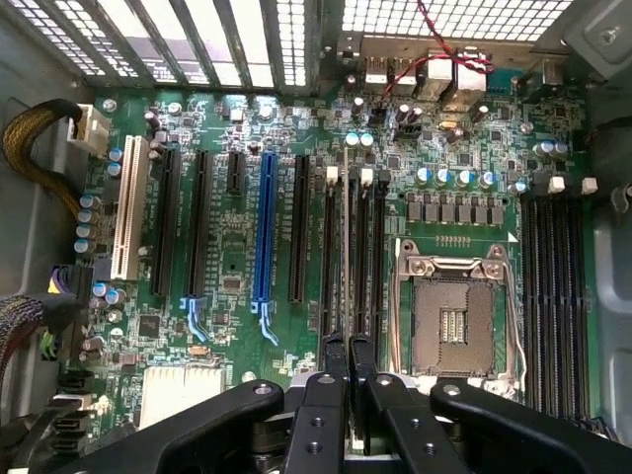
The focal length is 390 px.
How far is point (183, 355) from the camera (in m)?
0.229
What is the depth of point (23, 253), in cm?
20.2
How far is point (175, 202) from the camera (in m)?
0.235
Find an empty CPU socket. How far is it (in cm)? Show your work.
Pixel: (455, 321)
Edge pixels: (413, 326), (492, 329)
Size in pixels = √((492 - 413)² + (329 - 326)²) = 79 px
True size ≈ 4.8 cm
Depth = focal length × true size / size in pixels = 390 × 4.8 / 79 = 23.7 cm
